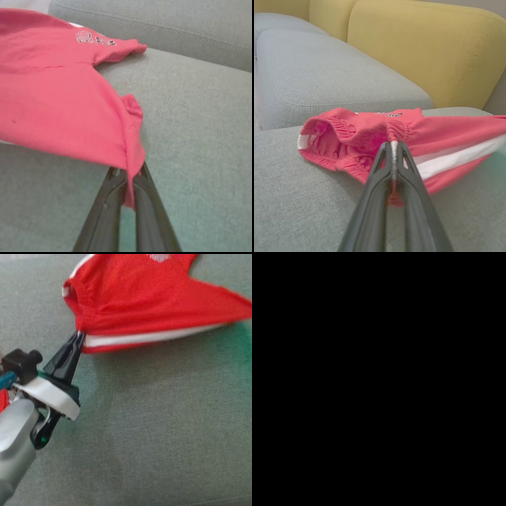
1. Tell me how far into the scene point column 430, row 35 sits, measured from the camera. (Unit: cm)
73.2 cm
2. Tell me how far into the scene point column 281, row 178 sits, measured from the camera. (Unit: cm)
18.8 cm
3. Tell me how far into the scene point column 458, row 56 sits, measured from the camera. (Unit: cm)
63.5 cm
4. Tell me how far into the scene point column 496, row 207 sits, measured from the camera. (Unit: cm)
20.7 cm
